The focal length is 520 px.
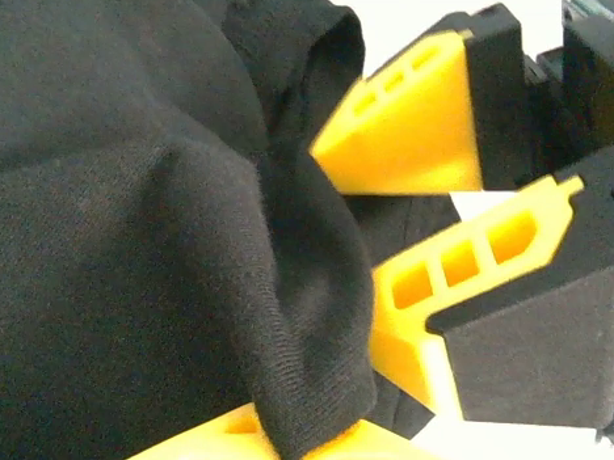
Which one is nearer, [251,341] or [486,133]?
[251,341]

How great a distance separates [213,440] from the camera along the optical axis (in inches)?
2.90

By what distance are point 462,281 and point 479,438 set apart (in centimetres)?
21.3

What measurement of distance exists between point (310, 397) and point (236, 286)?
0.77 inches

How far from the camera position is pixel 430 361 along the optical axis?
10.3 centimetres

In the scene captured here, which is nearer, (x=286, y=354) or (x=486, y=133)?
(x=286, y=354)

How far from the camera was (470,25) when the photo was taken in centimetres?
15.9

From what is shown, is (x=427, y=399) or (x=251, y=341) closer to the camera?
(x=251, y=341)

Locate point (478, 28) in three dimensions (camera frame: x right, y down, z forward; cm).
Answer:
(5.1, -6.0, 15.7)

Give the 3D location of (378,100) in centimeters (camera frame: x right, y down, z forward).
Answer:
(2.3, -4.1, 16.7)

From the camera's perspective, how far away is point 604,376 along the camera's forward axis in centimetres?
10.7

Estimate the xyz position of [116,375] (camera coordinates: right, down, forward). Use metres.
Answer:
(-0.040, 0.030, 0.104)

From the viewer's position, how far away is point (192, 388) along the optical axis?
0.105 m

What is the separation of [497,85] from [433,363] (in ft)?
0.319

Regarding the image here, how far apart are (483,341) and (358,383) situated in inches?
1.32

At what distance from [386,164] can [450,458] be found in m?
0.179

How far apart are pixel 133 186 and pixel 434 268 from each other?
64 millimetres

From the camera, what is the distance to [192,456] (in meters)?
0.069

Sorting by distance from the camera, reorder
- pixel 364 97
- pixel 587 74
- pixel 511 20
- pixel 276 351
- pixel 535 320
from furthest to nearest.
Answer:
pixel 364 97
pixel 511 20
pixel 587 74
pixel 535 320
pixel 276 351

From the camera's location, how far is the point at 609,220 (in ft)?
0.300

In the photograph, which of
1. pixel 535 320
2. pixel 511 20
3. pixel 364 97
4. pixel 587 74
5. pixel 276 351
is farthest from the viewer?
pixel 364 97

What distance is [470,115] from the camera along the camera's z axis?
0.550ft

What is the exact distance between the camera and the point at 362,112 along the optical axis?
0.561 feet
